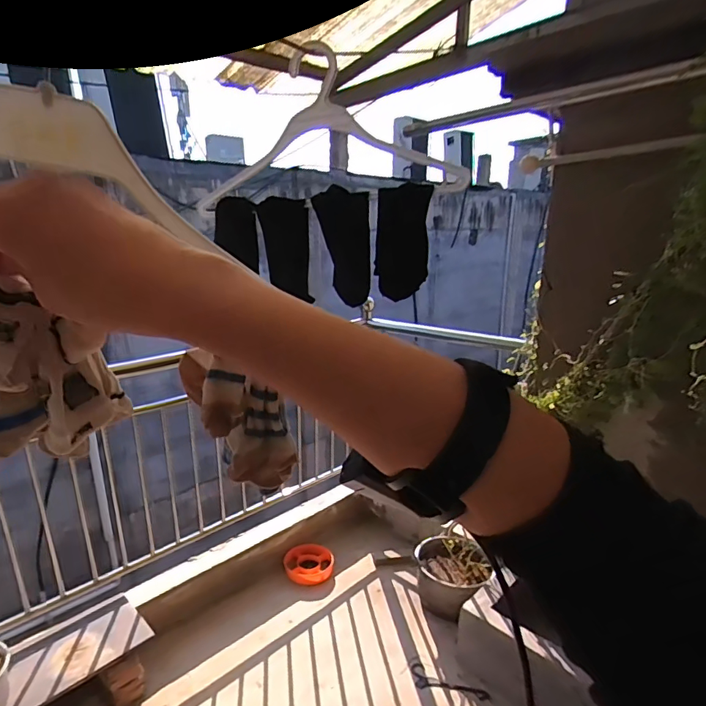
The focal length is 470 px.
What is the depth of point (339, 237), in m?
0.640
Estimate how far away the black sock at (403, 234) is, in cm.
62.7
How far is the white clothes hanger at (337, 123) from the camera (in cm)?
63.7
